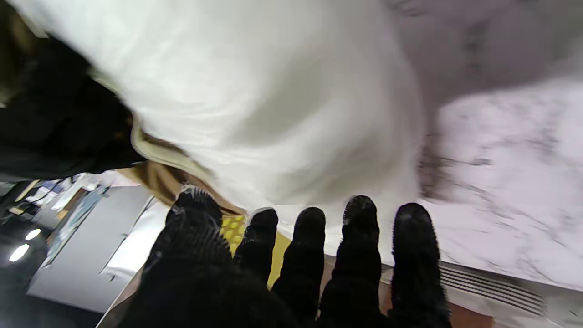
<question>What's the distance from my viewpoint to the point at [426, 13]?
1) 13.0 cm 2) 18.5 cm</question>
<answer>1</answer>
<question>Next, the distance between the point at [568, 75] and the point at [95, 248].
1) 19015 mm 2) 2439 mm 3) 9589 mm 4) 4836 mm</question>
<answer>4</answer>
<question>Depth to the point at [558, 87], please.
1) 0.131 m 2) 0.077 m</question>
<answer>1</answer>
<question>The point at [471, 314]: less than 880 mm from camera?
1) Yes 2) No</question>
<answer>1</answer>
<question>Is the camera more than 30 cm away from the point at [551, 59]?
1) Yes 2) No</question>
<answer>2</answer>
